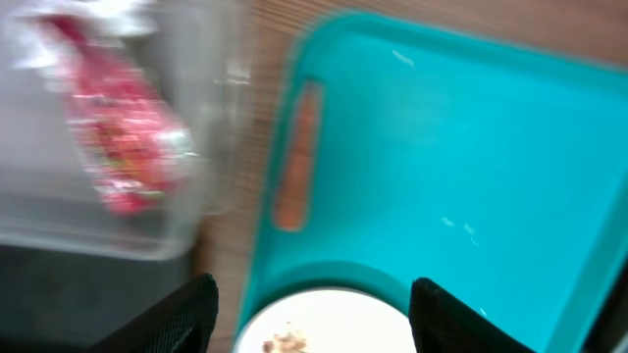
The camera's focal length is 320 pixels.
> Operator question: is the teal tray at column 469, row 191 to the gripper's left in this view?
no
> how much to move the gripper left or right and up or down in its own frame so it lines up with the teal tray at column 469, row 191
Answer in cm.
13.3 cm to the right; 5.9 cm down
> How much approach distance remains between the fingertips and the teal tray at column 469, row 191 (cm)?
17.0 cm
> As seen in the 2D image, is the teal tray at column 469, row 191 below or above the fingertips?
above
